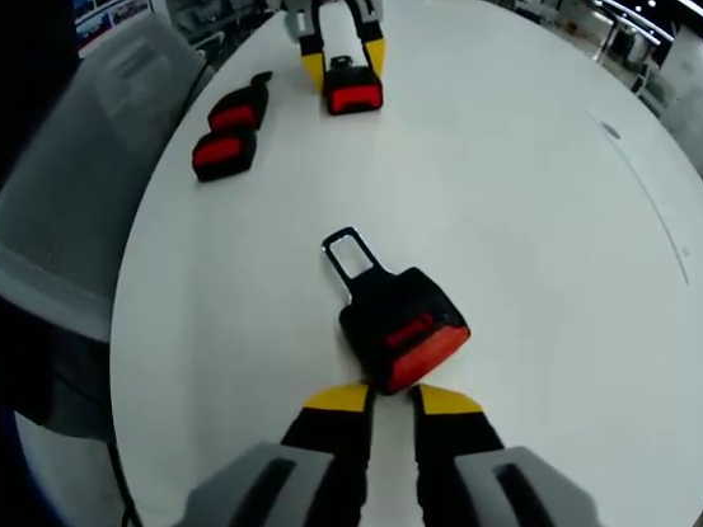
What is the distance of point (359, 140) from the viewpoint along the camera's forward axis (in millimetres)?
202

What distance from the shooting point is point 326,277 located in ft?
0.502

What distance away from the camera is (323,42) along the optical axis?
198mm

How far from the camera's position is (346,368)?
0.130 m

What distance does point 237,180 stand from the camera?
0.637 ft

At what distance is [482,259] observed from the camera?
0.492ft

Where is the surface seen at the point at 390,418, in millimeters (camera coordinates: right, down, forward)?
(18, 77, 117)

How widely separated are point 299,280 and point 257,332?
39 millimetres

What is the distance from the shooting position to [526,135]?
0.668 feet

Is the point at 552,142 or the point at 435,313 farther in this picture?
the point at 552,142

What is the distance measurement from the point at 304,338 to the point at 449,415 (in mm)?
85

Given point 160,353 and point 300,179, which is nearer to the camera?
point 160,353

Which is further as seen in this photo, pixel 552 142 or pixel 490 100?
pixel 490 100

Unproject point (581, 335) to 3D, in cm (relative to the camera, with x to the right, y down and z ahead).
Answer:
(14.6, 4.7, 12.1)

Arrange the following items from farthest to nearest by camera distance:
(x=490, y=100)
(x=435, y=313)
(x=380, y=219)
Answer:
(x=490, y=100)
(x=380, y=219)
(x=435, y=313)

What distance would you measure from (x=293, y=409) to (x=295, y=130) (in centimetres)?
21.5

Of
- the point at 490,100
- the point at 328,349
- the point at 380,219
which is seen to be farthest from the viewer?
the point at 490,100

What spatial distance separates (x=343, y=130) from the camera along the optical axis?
21.0cm

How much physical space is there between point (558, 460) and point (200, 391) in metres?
0.218

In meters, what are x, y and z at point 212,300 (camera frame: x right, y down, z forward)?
(-0.087, 0.022, 0.152)

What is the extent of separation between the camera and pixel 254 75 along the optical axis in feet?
0.924

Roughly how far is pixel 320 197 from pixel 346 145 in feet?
0.185

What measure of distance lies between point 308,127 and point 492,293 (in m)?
0.199
